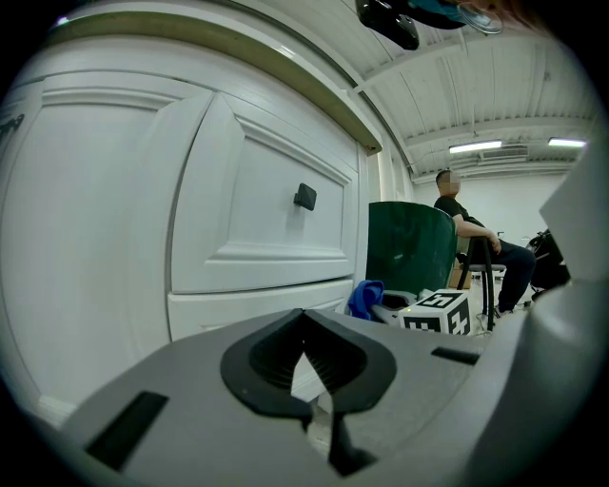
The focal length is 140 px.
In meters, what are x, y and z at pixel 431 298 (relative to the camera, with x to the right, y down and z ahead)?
(0.188, 0.085, 0.163)

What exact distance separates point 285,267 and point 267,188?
10.0cm

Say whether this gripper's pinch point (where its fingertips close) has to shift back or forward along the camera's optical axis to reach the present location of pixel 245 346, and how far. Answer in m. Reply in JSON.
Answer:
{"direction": "back", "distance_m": 0.052}

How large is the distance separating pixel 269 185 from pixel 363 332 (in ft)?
0.563

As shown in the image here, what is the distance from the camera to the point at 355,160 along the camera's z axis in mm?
293

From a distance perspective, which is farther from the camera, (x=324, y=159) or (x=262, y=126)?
(x=324, y=159)

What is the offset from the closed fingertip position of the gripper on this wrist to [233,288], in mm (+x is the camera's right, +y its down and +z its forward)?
(-80, -5, 23)

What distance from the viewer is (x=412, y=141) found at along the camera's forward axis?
2411 millimetres

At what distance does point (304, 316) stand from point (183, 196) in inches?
5.66

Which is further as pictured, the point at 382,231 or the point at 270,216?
the point at 382,231

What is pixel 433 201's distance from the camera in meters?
3.212

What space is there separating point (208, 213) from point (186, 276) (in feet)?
0.201

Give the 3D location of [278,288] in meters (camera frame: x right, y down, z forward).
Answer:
(-0.032, 0.059, 0.170)

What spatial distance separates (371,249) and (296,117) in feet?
1.986

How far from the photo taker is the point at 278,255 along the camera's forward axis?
0.558 feet

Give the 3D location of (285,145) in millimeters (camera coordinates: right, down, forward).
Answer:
(-25, -129, 170)

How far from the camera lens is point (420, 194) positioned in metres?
3.501

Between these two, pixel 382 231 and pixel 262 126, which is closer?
pixel 262 126

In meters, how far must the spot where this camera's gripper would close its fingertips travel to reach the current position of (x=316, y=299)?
0.107

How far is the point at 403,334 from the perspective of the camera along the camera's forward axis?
0.061 m

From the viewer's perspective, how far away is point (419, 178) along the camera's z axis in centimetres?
340.0

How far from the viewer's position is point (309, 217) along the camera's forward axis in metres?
0.211

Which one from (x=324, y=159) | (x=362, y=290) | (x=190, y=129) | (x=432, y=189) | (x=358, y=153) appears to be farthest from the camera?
(x=432, y=189)

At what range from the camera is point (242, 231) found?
0.476 ft

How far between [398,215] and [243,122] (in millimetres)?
622

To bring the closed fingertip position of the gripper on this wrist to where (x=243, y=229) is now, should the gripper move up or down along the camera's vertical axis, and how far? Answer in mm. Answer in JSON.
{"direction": "up", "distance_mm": 66}

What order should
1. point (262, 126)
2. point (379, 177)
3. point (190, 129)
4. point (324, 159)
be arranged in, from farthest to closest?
point (379, 177) > point (324, 159) > point (262, 126) > point (190, 129)
